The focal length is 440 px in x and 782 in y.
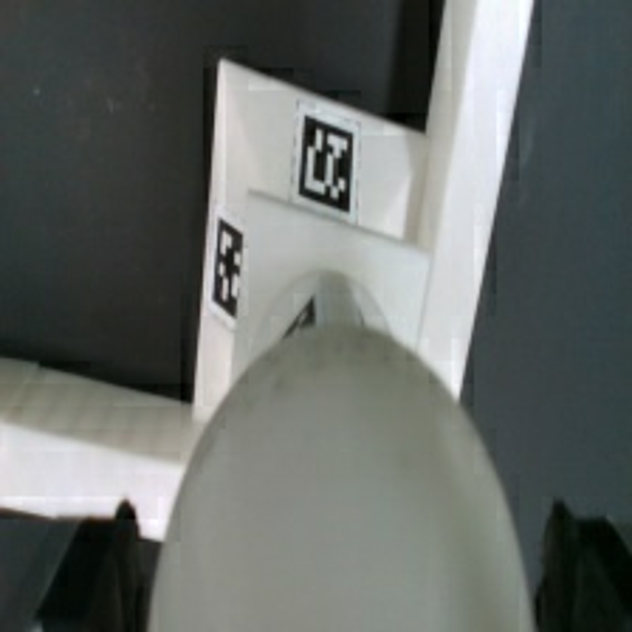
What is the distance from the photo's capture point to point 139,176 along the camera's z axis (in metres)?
0.18

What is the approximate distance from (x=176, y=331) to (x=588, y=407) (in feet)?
0.66

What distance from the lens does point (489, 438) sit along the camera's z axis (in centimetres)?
22.0

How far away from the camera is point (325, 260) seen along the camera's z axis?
0.422 ft

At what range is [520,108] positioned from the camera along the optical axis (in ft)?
0.63

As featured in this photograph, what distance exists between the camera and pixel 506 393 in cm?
21.7

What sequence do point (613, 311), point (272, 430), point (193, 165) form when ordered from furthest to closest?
1. point (613, 311)
2. point (193, 165)
3. point (272, 430)

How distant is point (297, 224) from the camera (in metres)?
0.13

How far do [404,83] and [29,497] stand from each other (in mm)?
172

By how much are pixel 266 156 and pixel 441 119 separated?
68mm

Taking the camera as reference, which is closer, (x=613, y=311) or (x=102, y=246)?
(x=102, y=246)

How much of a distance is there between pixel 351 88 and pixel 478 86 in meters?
0.05

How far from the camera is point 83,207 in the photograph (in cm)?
18.0

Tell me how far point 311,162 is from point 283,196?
14 mm

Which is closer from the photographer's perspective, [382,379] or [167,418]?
[382,379]

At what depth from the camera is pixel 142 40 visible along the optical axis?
0.17 m

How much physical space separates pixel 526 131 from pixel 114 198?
0.570 feet

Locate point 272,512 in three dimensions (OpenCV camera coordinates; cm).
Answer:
(-0.6, 1.5, 5.9)

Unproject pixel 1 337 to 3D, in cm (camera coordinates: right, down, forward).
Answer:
(-13.3, 0.6, 18.6)

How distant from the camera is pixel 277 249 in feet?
0.41

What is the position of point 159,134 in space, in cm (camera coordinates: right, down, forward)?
(-6.4, -4.0, 17.8)

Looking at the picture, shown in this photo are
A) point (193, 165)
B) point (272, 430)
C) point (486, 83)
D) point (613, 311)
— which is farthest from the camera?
point (613, 311)

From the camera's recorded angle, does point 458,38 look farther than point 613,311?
No
